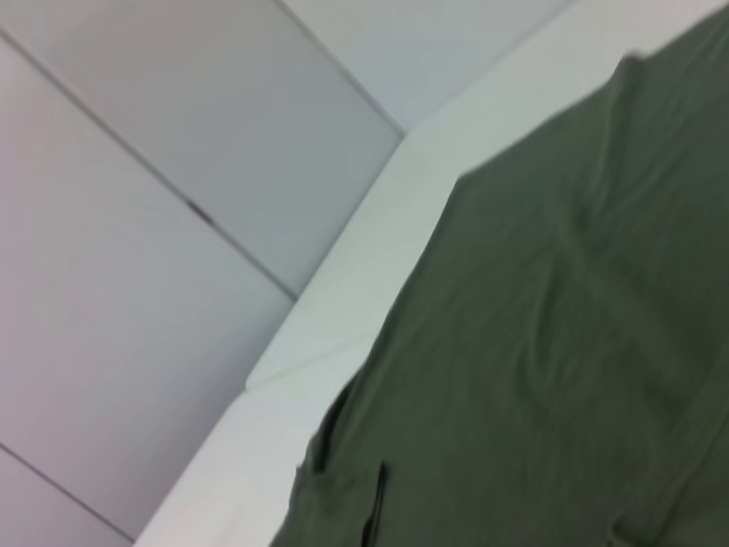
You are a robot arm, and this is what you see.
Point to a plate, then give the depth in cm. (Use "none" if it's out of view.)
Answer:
none
Where in the image do you see the shirt, and how far from the camera (in cm)? (Use "none" if it's out of view.)
Answer:
(549, 377), 39.4 centimetres
